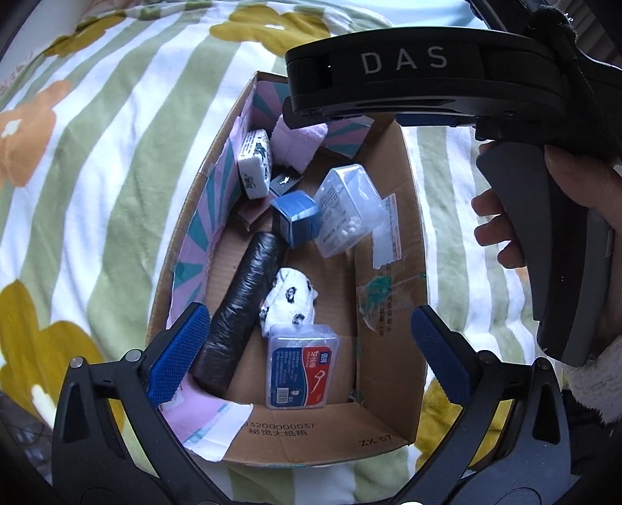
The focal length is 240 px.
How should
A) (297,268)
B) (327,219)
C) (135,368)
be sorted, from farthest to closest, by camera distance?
(297,268)
(327,219)
(135,368)

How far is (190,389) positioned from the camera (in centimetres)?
14.3

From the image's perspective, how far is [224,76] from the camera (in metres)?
0.272

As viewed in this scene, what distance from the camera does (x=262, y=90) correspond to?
209 mm

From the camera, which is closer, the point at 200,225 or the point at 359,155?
the point at 200,225

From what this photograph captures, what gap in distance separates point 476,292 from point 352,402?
25.9 centimetres

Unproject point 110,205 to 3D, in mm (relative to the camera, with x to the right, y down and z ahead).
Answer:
(-209, -34, 184)

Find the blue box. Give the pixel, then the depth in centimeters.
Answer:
(297, 217), 20.2 centimeters

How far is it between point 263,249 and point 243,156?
0.083 metres

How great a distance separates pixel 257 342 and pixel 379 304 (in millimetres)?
112

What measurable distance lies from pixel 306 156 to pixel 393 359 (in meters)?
0.207

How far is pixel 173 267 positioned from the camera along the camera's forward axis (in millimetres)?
117

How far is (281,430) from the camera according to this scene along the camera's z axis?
0.126m

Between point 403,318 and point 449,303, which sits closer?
point 403,318

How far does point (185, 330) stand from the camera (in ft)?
0.272

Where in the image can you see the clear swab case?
(347,209)

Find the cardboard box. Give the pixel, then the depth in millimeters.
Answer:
(388, 241), 200 millimeters

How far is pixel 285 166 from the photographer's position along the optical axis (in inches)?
9.99

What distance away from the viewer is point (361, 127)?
0.246m

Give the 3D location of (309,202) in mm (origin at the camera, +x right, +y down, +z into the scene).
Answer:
(-1, -32, 213)
